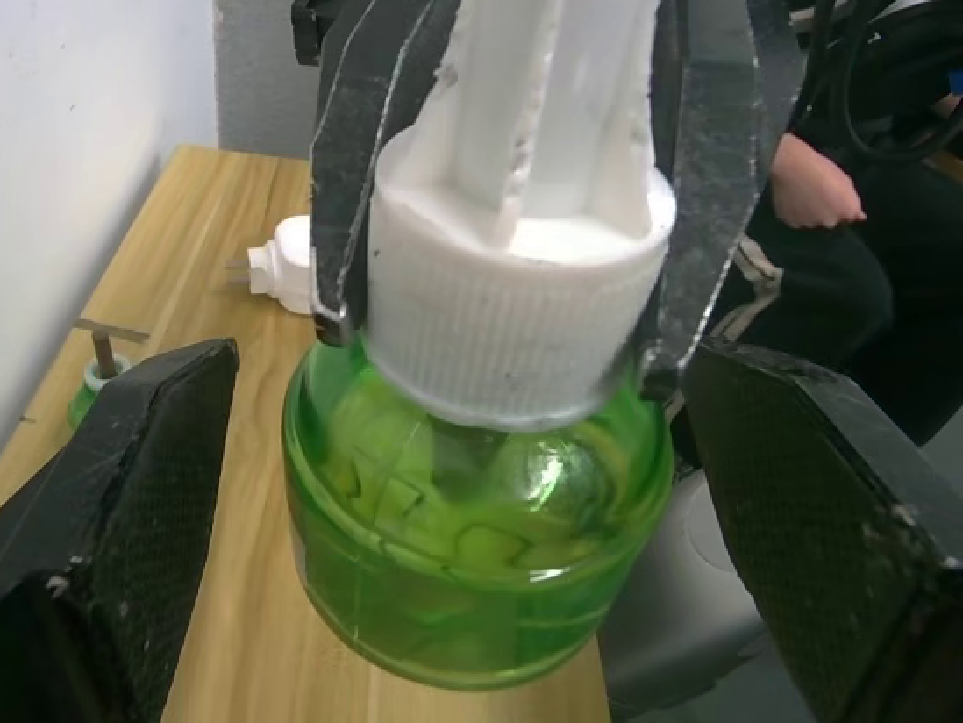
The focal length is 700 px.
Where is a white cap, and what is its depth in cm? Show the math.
Location: (474, 174)
Edges: (384, 149), (654, 158)
Size in pixels = sqrt((654 - 384)**2 + (158 - 149)**2) = 270 px
Physical size ~ 2.6 cm
Distance = focal length * physical size / size in pixels = 700 * 2.6 / 270 = 6.7 cm
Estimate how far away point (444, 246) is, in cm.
6.1
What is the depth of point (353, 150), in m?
0.07
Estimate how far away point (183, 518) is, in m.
0.08
